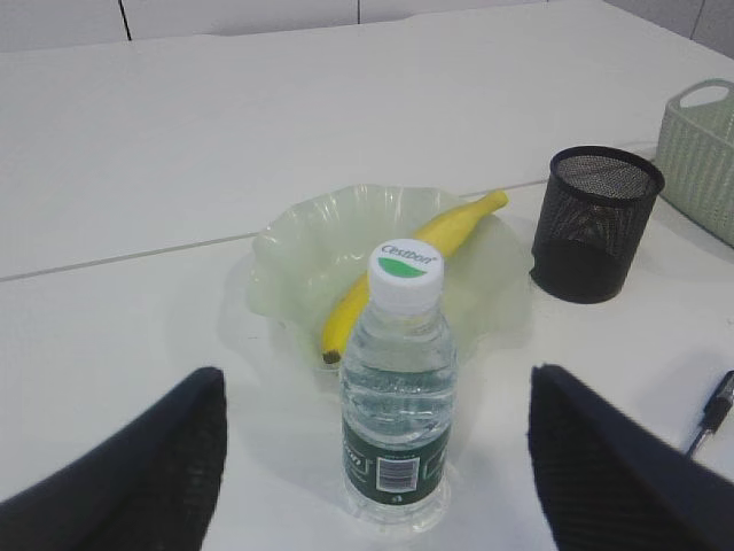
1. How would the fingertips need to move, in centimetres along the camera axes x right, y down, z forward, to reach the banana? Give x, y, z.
(6.6, -5.6, 33.6)
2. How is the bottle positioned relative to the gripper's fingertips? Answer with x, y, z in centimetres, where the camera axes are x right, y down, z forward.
(1.1, 1.6, 13.1)
